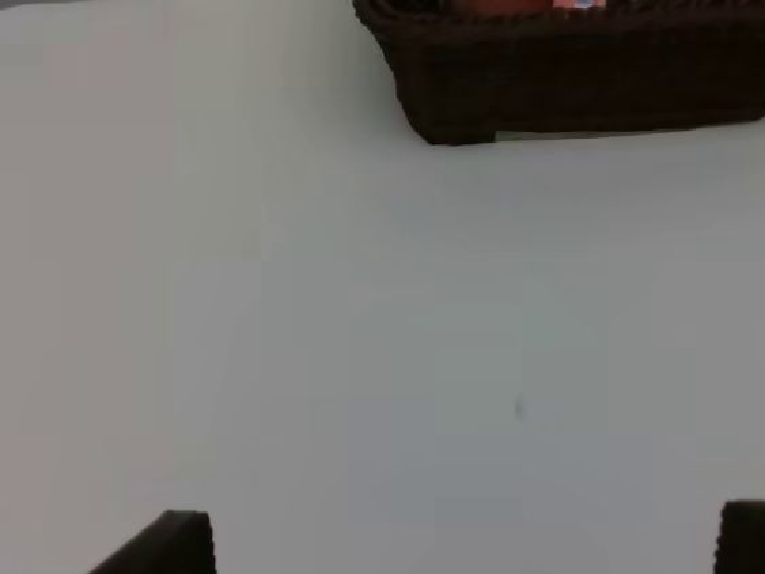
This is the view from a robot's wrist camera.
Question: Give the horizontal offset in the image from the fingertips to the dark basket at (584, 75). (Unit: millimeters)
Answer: Maybe 82 millimeters to the right.

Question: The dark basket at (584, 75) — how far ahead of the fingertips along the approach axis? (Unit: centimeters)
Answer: The dark basket at (584, 75): 40.0 centimeters.

